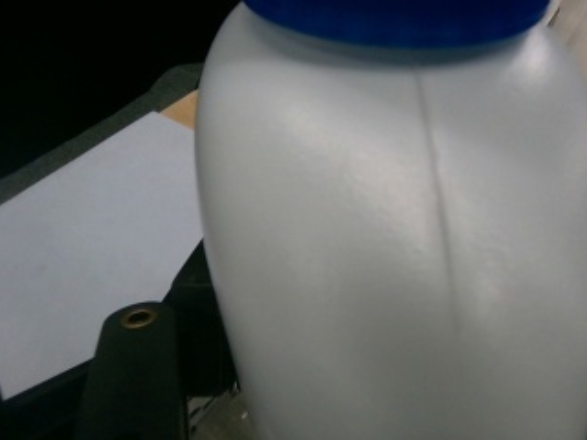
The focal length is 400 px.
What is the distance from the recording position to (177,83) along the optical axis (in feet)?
4.932

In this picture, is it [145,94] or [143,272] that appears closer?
[143,272]

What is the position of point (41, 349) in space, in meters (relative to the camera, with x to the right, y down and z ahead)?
(-0.164, 0.084, 0.269)

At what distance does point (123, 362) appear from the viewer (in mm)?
64

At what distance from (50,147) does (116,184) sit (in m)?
1.125

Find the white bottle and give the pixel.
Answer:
[408, 239]

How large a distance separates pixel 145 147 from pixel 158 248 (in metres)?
0.126

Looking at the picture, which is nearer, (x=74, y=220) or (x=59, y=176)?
(x=74, y=220)

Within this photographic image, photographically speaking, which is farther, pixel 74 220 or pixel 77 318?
pixel 74 220

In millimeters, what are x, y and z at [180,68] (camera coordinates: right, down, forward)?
(-433, -585, 1565)

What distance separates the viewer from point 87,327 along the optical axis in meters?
0.277

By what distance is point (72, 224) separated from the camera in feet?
1.101

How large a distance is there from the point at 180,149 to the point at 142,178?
4.7 centimetres

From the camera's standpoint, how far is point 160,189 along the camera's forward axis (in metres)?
0.355

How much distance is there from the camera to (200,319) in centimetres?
7.9

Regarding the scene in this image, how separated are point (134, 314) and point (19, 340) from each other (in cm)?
25.7

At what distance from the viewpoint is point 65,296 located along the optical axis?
0.293 m

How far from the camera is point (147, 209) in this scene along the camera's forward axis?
34.0 centimetres
